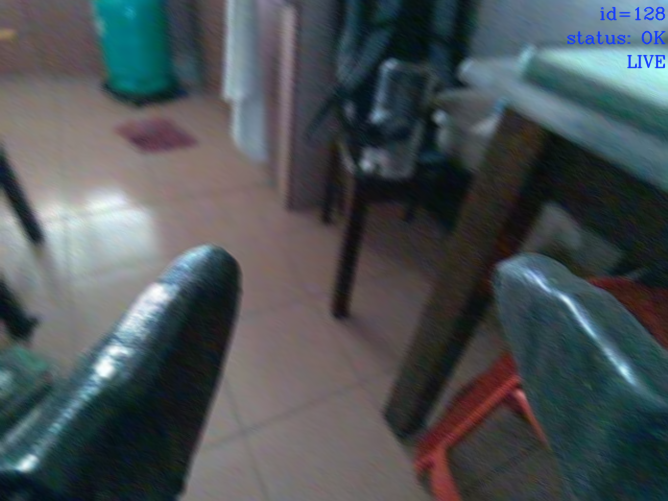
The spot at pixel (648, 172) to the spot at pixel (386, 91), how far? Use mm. approx 504 millimetres
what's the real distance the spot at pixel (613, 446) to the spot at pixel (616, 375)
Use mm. 10 millimetres or so.
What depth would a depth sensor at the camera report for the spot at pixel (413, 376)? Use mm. About 714 millimetres.
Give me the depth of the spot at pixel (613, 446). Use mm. That's 62 millimetres.
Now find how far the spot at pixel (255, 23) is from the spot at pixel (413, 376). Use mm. Around 1000 millimetres, point to point.
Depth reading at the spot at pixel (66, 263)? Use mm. About 1050 millimetres from the camera.
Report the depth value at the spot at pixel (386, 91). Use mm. Close to 738 millimetres.
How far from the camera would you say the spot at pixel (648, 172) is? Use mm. 304 millimetres or so.
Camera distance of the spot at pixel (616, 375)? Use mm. Around 61 millimetres.
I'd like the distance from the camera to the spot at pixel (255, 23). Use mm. About 1152 millimetres from the camera.
